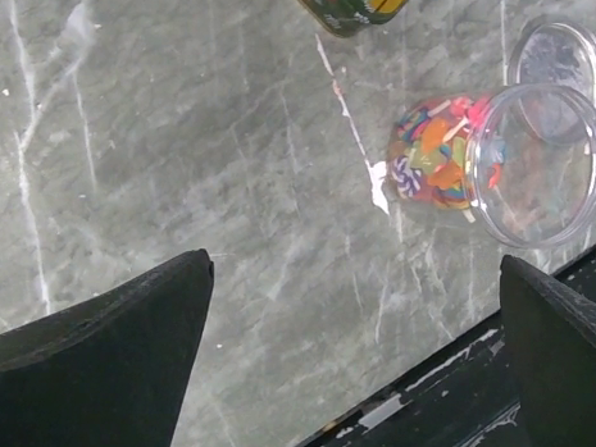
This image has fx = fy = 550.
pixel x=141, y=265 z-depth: 30.3 centimeters
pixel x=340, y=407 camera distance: 35.0 centimeters
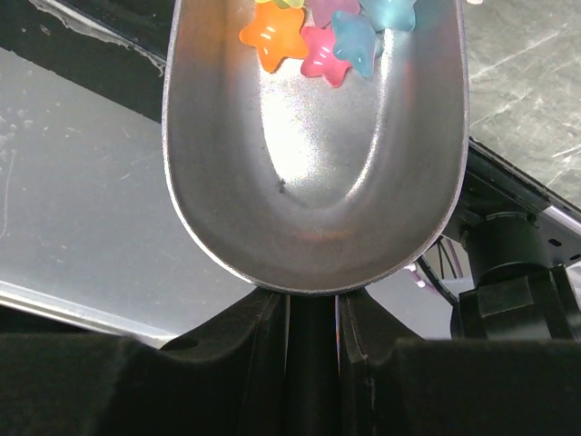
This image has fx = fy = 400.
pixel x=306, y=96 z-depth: 13.1 centimeters
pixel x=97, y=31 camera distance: 27.1 centimeters
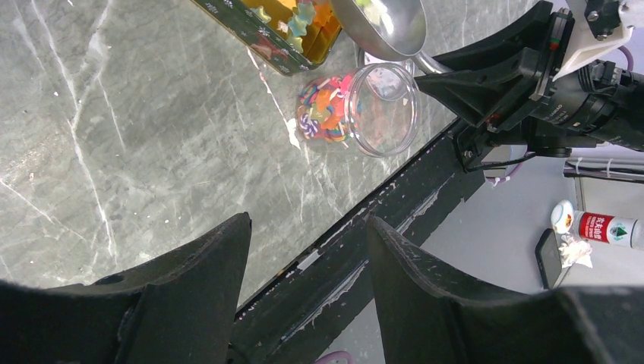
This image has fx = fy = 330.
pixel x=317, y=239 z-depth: 39.2 centimeters
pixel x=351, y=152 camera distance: 39.5 centimeters
